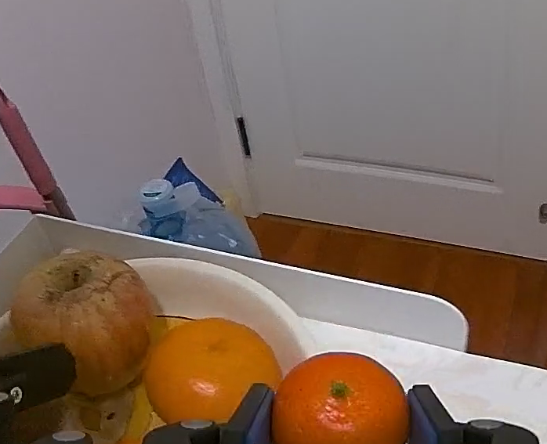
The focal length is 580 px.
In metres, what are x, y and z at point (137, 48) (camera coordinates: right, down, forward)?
(-0.276, -0.348, 1.119)

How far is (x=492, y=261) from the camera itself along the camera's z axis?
4.370 ft

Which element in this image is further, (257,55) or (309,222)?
(309,222)

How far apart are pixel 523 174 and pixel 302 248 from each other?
0.583m

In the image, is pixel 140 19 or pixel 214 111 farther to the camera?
pixel 214 111

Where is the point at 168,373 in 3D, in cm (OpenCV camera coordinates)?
(-4.5, 6.2, 23.6)

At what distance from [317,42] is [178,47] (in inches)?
12.01

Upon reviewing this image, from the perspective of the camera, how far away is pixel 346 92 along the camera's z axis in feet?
4.045

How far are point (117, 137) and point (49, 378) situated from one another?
3.276 feet

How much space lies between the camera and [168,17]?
118.0 cm

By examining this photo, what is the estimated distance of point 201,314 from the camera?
0.300 metres

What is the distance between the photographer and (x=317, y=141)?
1352 millimetres

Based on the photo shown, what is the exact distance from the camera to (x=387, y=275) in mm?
1366

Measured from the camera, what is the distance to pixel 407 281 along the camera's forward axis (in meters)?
1.338

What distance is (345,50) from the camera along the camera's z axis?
1166 mm

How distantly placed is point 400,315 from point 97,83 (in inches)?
35.98

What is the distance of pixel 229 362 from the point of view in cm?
23.5

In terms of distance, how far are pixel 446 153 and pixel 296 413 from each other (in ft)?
3.865

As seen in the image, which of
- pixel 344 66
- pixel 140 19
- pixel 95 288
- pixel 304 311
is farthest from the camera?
pixel 344 66

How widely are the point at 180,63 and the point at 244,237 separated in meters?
0.491

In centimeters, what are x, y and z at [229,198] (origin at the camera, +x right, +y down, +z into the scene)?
(-11.5, -6.2, 151.4)

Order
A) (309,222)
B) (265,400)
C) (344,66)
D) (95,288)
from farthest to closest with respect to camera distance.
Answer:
(309,222), (344,66), (95,288), (265,400)

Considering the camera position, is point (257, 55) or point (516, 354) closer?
point (516, 354)
